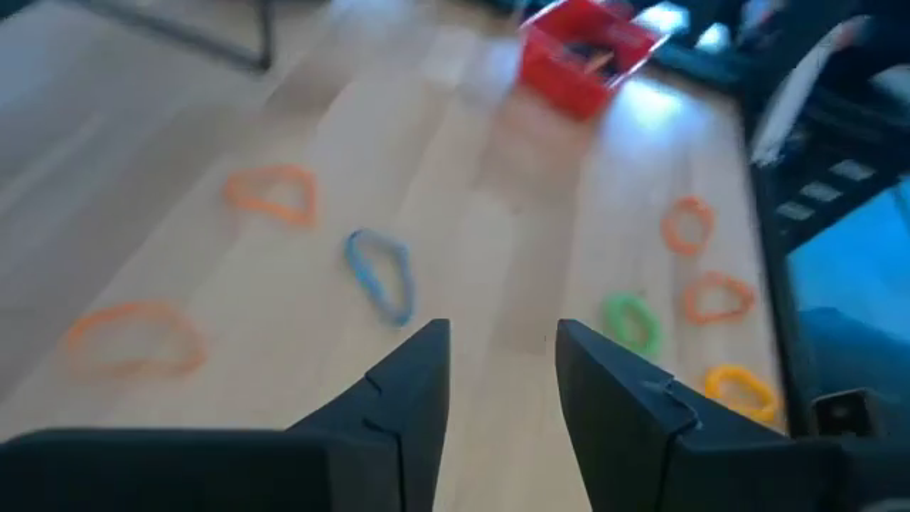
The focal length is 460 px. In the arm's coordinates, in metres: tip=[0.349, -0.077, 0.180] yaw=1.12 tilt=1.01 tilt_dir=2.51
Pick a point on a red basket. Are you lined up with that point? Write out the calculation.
Red basket: at (558, 83)
Going straight down, the gripper lands at: (389, 486)
Offset right in the image: about 0.128 m
Offset up in the image: about 0.363 m
Image right, in the arm's axes = (cos(yaw), sin(yaw)) = (cos(1.12), sin(1.12)) = (0.436, 0.900)
Image up, in the arm's axes = (-sin(yaw), cos(yaw)) = (-0.900, 0.436)
Move = offset right * image right + offset up * image up = 0.128 * (0.436, 0.900) + 0.363 * (-0.900, 0.436) = (-0.271, 0.273) m
New position = tip + move = (0.349, -0.077) + (-0.271, 0.273) = (0.078, 0.196) m
Distance to move = sqrt((-0.271)^2 + 0.273^2) = 0.385 m
Lined up (within 0.02 m)? 0.385 >= 0.02, so no
